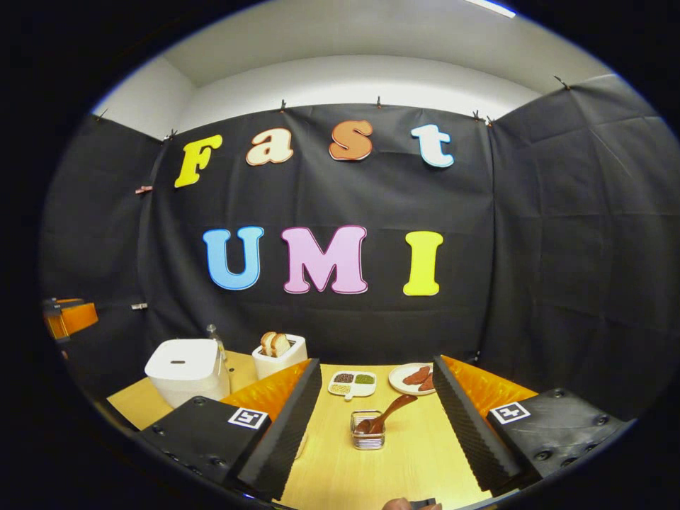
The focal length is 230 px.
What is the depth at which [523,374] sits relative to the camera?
1.792 feet

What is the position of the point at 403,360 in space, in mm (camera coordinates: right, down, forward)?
(268, 536, 887)

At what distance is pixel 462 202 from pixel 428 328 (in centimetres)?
66.0

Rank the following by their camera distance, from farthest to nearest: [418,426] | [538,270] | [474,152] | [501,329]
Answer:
[474,152] → [501,329] → [538,270] → [418,426]

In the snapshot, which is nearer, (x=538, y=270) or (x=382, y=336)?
(x=538, y=270)

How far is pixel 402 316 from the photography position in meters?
0.897

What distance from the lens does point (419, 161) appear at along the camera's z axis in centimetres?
91.9

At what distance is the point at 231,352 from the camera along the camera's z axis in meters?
0.909

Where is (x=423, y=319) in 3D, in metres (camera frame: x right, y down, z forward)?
(0.353, 0.317, 0.887)

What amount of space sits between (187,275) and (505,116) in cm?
190.0

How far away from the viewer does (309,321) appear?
939mm

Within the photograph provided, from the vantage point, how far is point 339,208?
937 millimetres

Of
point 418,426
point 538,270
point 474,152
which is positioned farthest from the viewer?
point 474,152

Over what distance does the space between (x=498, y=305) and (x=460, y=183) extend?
2.174 ft

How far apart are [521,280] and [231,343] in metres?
1.367

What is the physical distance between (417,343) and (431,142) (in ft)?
3.557

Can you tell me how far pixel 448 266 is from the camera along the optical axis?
0.887m

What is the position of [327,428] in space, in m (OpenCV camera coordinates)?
(-0.058, 0.511, 0.425)

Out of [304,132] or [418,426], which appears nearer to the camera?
[418,426]

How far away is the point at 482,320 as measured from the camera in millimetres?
863

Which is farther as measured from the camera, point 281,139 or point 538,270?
point 281,139

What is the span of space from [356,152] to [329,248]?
0.518 meters

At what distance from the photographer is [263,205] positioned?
3.211 ft
